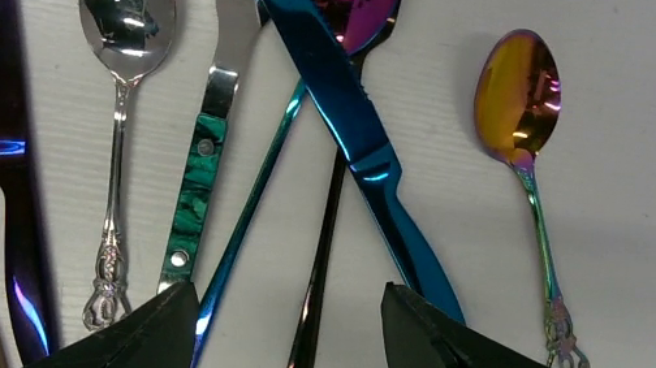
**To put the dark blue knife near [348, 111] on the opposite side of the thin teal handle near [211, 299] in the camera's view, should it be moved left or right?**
left

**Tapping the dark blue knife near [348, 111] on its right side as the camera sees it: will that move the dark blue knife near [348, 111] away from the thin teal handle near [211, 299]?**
no

